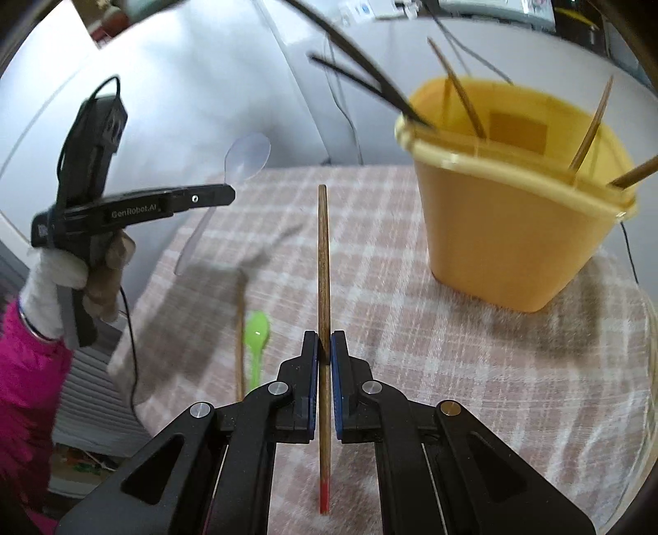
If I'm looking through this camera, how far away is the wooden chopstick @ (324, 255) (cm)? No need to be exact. Maybe 15 cm.
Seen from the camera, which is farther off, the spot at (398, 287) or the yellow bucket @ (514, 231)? Probably the spot at (398, 287).
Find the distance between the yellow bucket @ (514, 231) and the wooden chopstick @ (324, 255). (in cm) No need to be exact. Estimated: 11 cm.
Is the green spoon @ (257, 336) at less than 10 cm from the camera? no
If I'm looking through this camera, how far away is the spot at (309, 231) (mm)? Around 279 mm.
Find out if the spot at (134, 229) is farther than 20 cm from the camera yes
